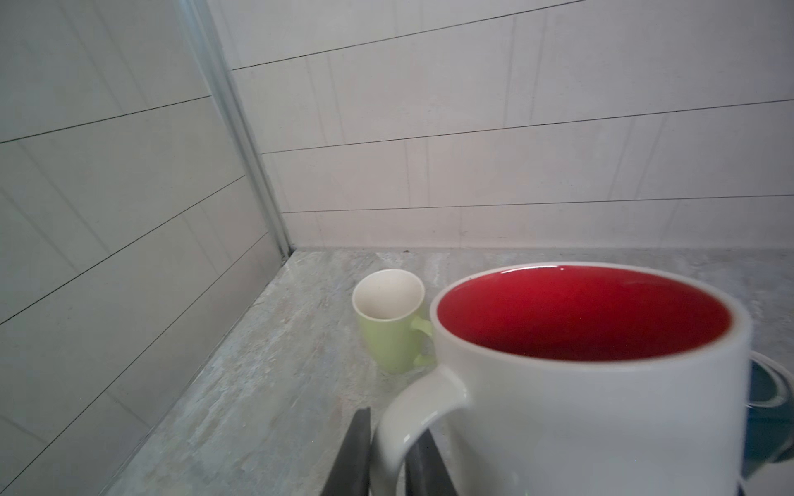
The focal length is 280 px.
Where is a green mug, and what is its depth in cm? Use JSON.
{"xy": [390, 293], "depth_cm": 35.0}
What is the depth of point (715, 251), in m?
0.427
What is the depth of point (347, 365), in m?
0.368
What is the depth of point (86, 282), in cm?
31.8
